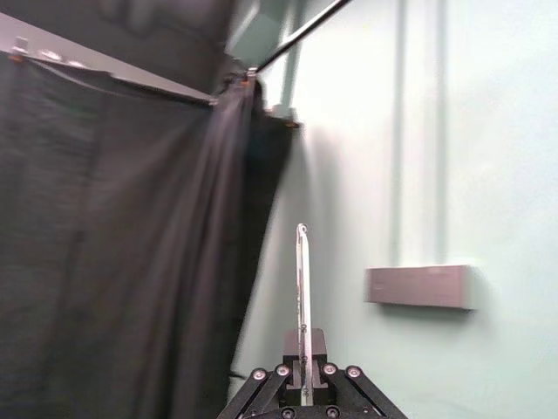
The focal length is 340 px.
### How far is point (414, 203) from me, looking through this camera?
86.2 cm

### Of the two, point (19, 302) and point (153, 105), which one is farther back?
point (153, 105)

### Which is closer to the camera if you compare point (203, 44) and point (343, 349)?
point (343, 349)

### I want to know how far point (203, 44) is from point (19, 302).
269.9 cm

